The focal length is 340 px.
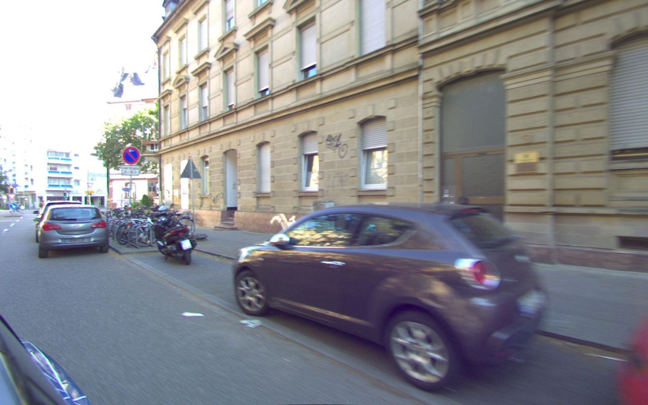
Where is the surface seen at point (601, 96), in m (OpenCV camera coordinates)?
(4.98, -1.80, 5.93)

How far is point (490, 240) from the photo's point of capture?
268cm

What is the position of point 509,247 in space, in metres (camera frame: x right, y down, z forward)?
(1.53, 0.36, 2.71)

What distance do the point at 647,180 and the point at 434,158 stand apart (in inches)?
147

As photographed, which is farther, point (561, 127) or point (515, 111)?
point (515, 111)

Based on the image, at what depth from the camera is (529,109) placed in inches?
262

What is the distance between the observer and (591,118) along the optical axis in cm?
600

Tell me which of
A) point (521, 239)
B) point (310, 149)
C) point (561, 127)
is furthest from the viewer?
point (310, 149)

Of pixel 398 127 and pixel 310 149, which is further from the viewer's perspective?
pixel 310 149

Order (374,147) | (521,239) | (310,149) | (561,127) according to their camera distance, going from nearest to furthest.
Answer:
(521,239) → (561,127) → (374,147) → (310,149)

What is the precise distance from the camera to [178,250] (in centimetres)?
780

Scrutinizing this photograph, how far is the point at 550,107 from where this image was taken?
6401mm

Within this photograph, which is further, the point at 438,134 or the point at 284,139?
the point at 284,139

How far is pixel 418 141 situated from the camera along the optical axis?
8.62 meters

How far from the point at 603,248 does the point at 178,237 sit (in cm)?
852

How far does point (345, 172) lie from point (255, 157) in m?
5.34

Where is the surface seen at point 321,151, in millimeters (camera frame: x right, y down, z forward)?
(96, -1641, 11278)

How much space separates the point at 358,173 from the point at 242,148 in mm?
6890

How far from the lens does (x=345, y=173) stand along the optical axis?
1053cm

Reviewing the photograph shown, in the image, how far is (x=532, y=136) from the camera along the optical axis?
6563mm

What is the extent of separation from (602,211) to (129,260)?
10.6 metres

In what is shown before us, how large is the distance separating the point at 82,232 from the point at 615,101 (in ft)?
42.3

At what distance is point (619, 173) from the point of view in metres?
5.82
